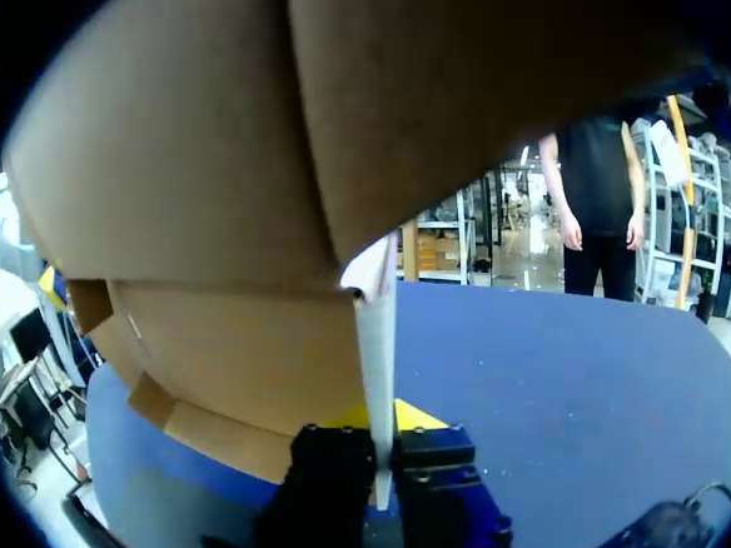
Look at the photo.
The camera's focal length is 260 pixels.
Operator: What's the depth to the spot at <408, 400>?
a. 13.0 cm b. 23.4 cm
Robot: b
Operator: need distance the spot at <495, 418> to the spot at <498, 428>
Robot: 1.3 cm.
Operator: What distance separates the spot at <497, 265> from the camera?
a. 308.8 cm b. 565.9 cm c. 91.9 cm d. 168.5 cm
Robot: a
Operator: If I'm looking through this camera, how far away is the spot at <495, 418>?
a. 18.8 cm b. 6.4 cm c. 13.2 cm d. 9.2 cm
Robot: a
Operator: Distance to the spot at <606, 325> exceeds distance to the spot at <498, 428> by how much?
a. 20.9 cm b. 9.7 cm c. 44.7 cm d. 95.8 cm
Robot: b
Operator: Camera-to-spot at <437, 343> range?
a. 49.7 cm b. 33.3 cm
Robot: b
